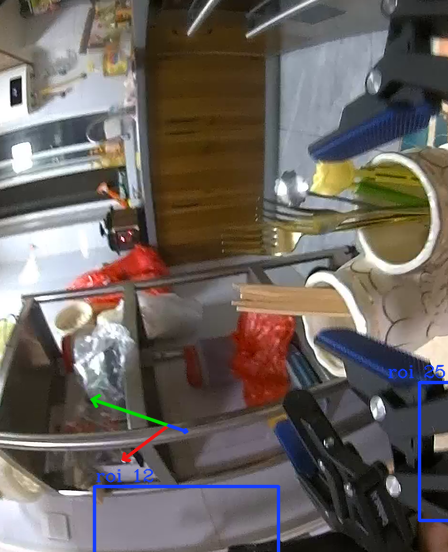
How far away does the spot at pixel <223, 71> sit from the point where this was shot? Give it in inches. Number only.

49.2

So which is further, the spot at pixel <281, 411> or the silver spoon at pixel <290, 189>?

spot at pixel <281, 411>

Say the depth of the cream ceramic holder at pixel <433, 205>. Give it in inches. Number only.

5.2

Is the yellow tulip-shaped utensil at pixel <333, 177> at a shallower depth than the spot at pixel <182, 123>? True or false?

True

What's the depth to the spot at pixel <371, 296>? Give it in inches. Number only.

7.0

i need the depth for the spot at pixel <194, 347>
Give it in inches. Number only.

39.4

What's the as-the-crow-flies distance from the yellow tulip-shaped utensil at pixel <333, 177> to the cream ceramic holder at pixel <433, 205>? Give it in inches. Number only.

2.8

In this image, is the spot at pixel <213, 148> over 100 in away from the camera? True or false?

False

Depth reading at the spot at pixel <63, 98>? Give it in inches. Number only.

59.2

